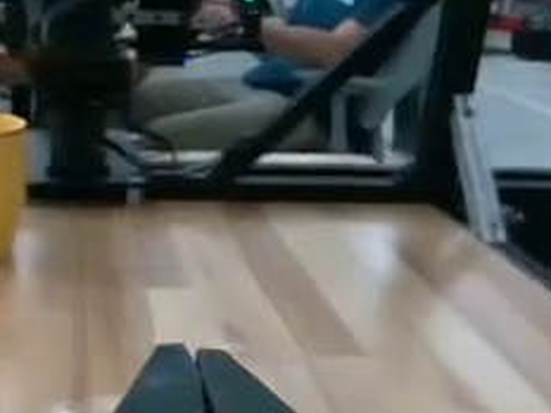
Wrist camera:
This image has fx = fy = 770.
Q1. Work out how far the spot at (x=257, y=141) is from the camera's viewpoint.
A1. About 78.9 centimetres.

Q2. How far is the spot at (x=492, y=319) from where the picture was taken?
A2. About 60.1 centimetres.

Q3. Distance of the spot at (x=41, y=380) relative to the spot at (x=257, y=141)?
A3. About 40.6 centimetres.

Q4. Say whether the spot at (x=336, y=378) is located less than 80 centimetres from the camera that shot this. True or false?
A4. True.

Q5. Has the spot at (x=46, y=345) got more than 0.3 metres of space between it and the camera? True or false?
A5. True.

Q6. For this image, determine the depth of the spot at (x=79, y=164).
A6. About 74.7 centimetres.

